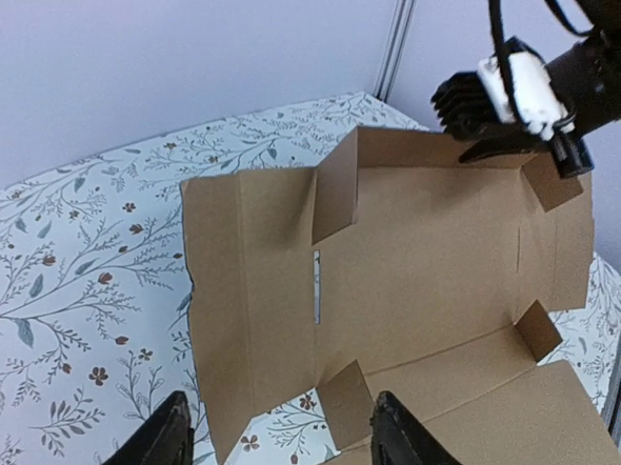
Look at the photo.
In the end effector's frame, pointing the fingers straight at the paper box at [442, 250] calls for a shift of 14.5 centimeters right and 6.0 centimeters down.
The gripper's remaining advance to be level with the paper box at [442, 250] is 20.4 centimeters.
